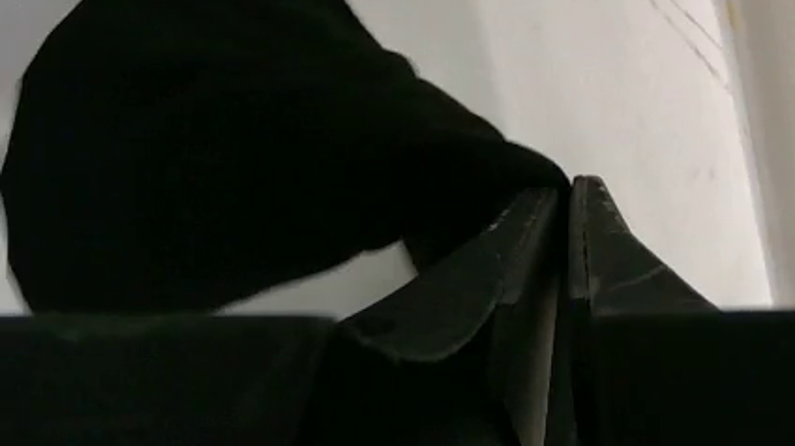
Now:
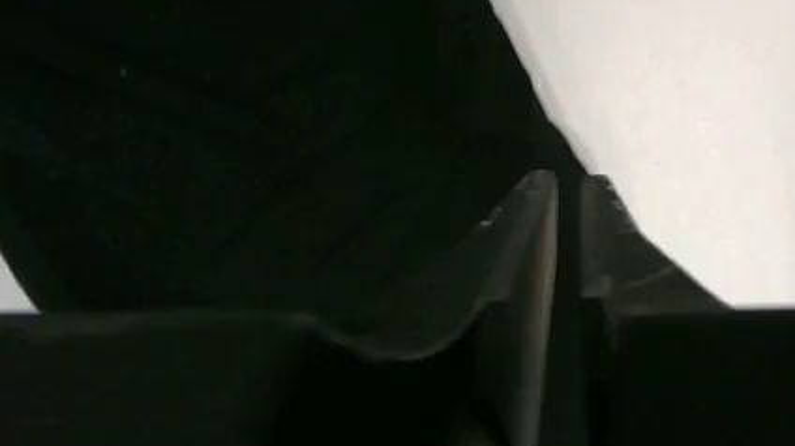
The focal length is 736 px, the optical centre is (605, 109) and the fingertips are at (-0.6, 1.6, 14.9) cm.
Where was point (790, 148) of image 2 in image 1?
[535, 112]
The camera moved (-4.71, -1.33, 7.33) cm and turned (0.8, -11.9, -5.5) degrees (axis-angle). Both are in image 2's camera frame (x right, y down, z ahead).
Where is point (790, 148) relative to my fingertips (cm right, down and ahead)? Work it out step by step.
Match in image 1: (535, 112)
Lens distortion: small
With the camera's turn undone = (535, 112) rotated by (-0.8, 11.9, 5.5) degrees = (688, 123)
Shift in x = 688 - 790 = -102 px
Pixels from centre = 688 - 605 = 83 px
Depth = (focal length * move right - pixels from centre * move ahead) / shift = (736 * (-4.71) - 83 * 7.33) / (-102) = (-3466.56 - 608.39) / (-102) = -4074.95 / (-102) = 40.0 cm
Right of the camera = (x - centre x) * depth / focal length = (790 - 605) * 40.0 / 736 = 10.1 cm
Down from the camera = (y - centre y) * depth / focal length = (148 - 109) * 40.0 / 736 = 2.1 cm
Offset = (right, down, depth) - fingertips = (10.1, 2.1, 40.0) - (-0.6, 1.6, 14.9) = (10.7, 0.5, 25.1) cm
Between the fingers? no
